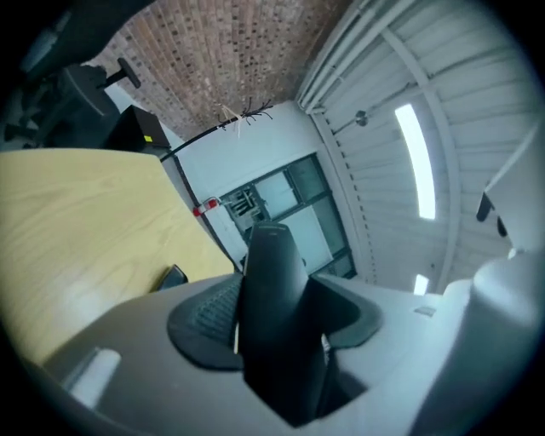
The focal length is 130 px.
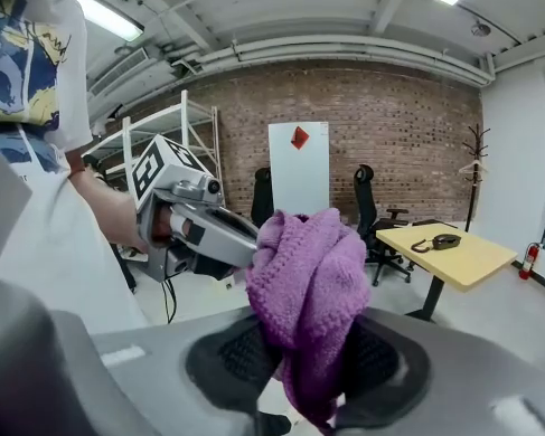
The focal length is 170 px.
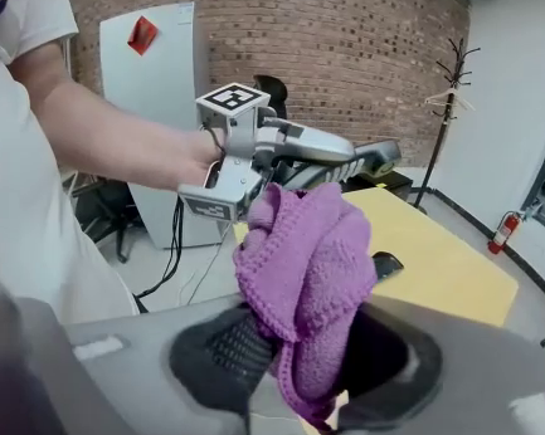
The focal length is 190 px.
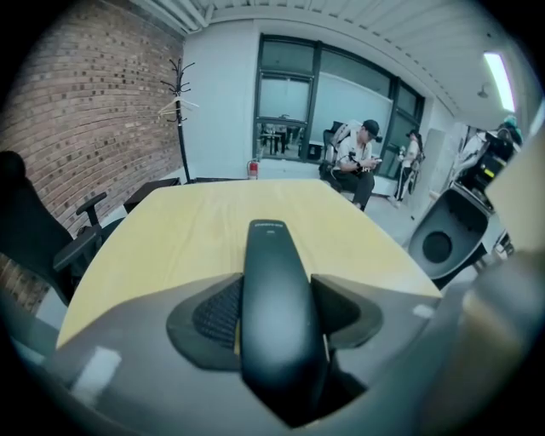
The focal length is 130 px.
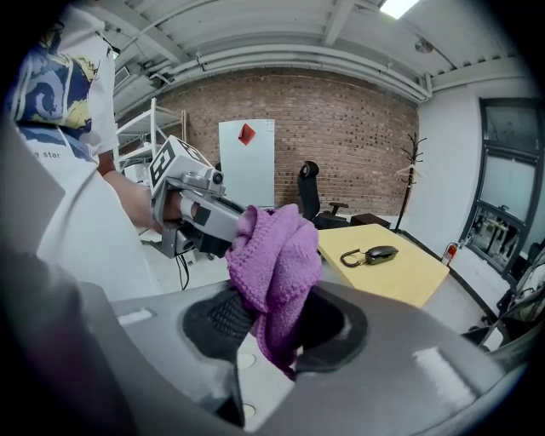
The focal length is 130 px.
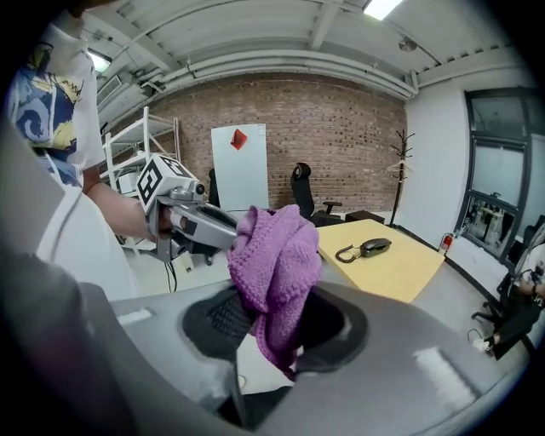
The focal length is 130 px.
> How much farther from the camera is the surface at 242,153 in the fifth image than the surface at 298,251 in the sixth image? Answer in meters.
1.01
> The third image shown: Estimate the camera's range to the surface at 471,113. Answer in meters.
1.19
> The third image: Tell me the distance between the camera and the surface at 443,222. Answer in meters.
1.53
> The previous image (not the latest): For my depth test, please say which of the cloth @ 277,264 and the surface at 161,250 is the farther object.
surface at 161,250
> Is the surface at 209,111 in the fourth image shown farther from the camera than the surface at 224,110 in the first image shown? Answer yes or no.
yes
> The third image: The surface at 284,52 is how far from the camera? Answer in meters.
1.15
